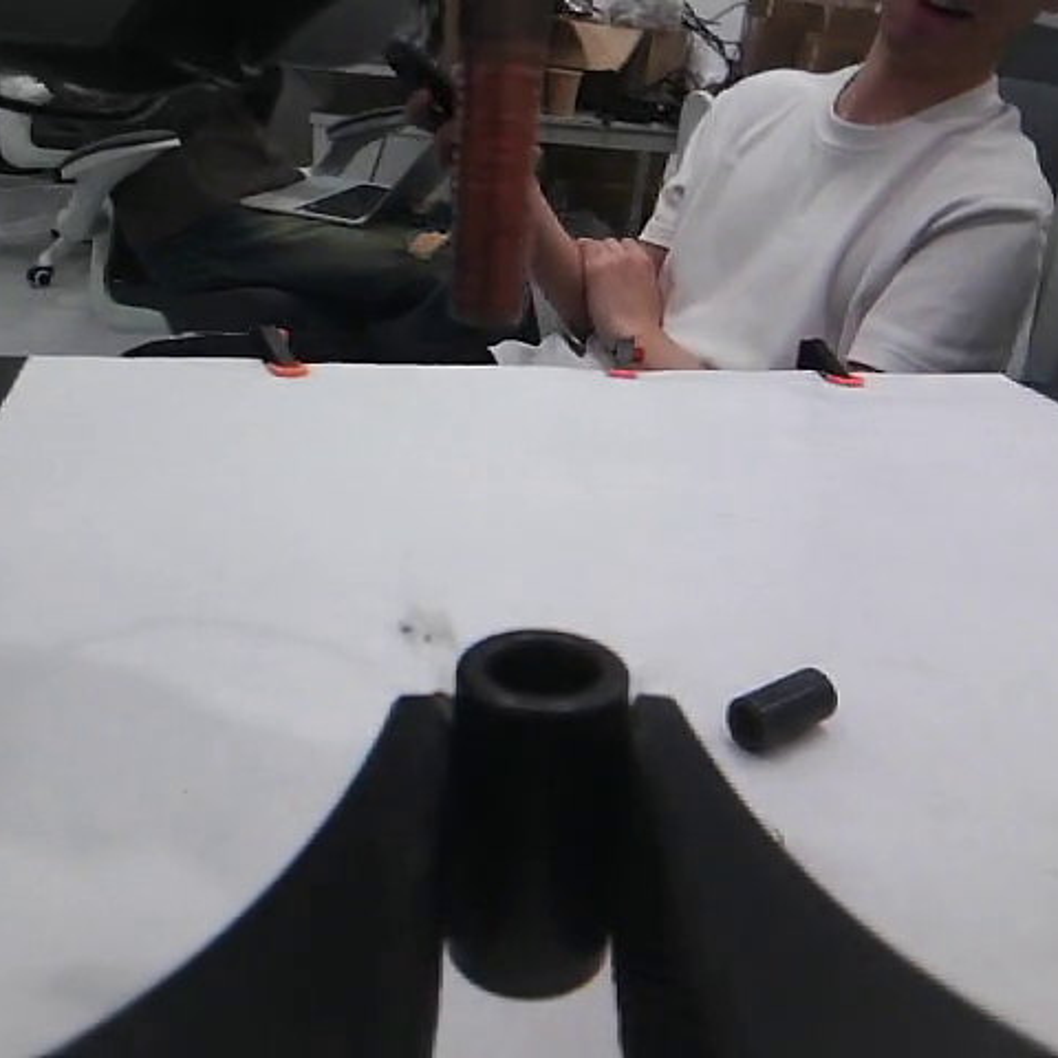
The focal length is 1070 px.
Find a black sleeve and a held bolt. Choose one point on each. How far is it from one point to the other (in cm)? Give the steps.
Black sleeve: pixel (538, 801), depth ≈ 10.4 cm
Held bolt: pixel (497, 155), depth ≈ 10.4 cm
Gap in the image plane ≈ 6.3 cm
Depth gap = 10.4 - 10.4 = 0.0 cm
Distance = √(gap in the image plane² + depth gap²) = √(6.3² + 0.0²) = 6.3 cm
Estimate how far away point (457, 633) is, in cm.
37.1
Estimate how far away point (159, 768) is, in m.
0.300
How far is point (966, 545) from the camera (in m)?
0.468
